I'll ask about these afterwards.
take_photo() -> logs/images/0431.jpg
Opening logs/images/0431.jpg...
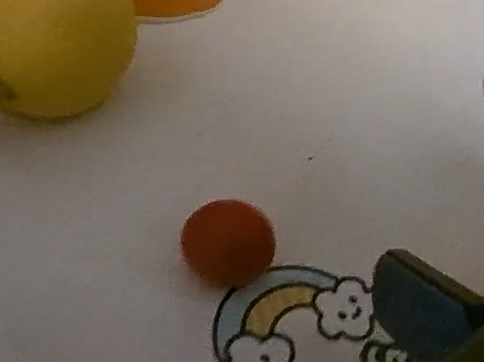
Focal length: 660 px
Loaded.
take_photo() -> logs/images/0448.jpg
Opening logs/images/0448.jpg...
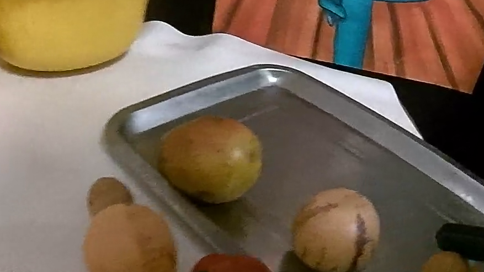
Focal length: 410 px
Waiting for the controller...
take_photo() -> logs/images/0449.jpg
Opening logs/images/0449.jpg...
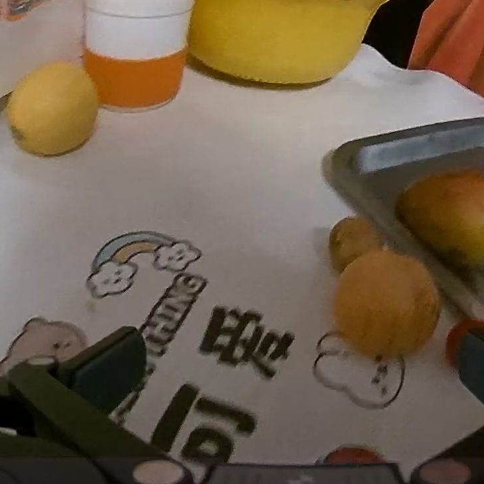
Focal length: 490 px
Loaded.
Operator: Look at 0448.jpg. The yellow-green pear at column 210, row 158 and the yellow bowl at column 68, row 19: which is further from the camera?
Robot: yellow bowl
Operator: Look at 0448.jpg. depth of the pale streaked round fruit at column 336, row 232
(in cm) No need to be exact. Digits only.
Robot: 20
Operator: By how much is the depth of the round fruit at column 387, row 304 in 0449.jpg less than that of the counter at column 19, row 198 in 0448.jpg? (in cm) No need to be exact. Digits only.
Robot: 4
